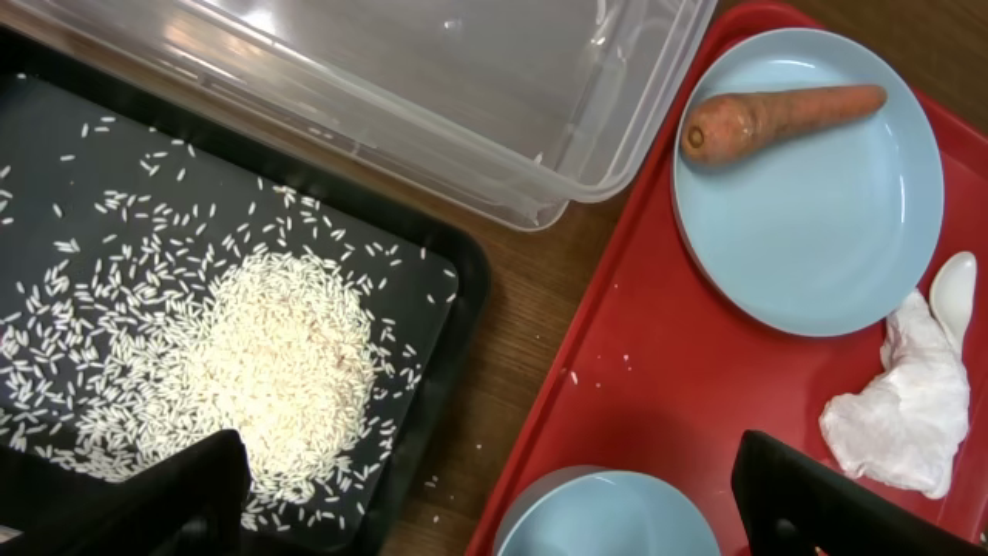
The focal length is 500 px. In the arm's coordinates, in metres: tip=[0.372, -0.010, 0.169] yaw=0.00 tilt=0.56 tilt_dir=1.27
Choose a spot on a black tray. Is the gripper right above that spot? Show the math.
Black tray: at (375, 218)
Going straight down, the gripper lands at: (435, 370)
Offset right in the image ~ -0.031 m
Offset up in the image ~ 0.078 m
Image right, in the arm's axes = (cos(yaw), sin(yaw)) = (cos(0.00), sin(0.00)) = (1.000, 0.000)
Image up, in the arm's axes = (-sin(yaw), cos(yaw)) = (0.000, 1.000)
Move = offset right * image right + offset up * image up = -0.031 * (1.000, 0.000) + 0.078 * (0.000, 1.000) = (-0.031, 0.078) m
Target = tip + move = (0.372, -0.010) + (-0.031, 0.078) = (0.341, 0.068) m
Length of the move = sqrt((-0.031)**2 + 0.078**2) = 0.084 m
Lined up (within 0.02 m)? 0.084 >= 0.02, so no
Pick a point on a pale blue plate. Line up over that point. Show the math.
Pale blue plate: at (811, 221)
Going straight down, the gripper lands at: (435, 370)
Offset right in the image ~ 0.236 m
Offset up in the image ~ 0.089 m
Image right, in the arm's axes = (cos(yaw), sin(yaw)) = (cos(0.00), sin(0.00)) = (1.000, 0.000)
Image up, in the arm's axes = (-sin(yaw), cos(yaw)) = (0.000, 1.000)
Move = offset right * image right + offset up * image up = 0.236 * (1.000, 0.000) + 0.089 * (0.000, 1.000) = (0.236, 0.089) m
Target = tip + move = (0.372, -0.010) + (0.236, 0.089) = (0.608, 0.079) m
Length of the move = sqrt(0.236**2 + 0.089**2) = 0.252 m
Already lined up (within 0.02 m)? 0.252 >= 0.02, so no
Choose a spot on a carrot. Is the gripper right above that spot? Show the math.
Carrot: at (738, 122)
Going straight down, the gripper lands at: (435, 370)
Offset right in the image ~ 0.159 m
Offset up in the image ~ 0.132 m
Image right, in the arm's axes = (cos(yaw), sin(yaw)) = (cos(0.00), sin(0.00)) = (1.000, 0.000)
Image up, in the arm's axes = (-sin(yaw), cos(yaw)) = (0.000, 1.000)
Move = offset right * image right + offset up * image up = 0.159 * (1.000, 0.000) + 0.132 * (0.000, 1.000) = (0.159, 0.132) m
Target = tip + move = (0.372, -0.010) + (0.159, 0.132) = (0.531, 0.122) m
Length of the move = sqrt(0.159**2 + 0.132**2) = 0.207 m
Lined up (within 0.02 m)? 0.207 >= 0.02, so no
